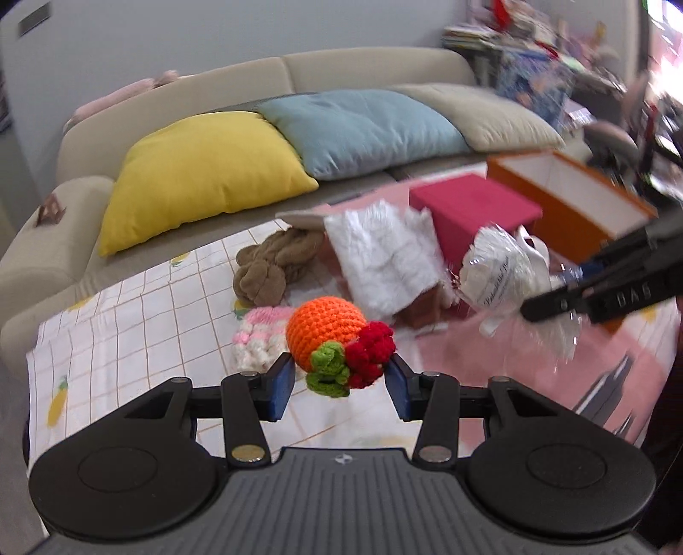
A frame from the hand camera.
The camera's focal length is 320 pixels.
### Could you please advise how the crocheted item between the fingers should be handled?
Please hold it with a gentle grip so the soft yarn isn't squashed or snagged.

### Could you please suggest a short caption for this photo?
Gripper holding crocheted items near a sofa

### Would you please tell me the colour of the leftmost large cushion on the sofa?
The leftmost large cushion is yellow.

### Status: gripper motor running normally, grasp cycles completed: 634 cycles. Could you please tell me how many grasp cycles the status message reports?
634 cycles

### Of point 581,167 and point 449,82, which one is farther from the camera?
point 449,82

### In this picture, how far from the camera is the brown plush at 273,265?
36.5 centimeters

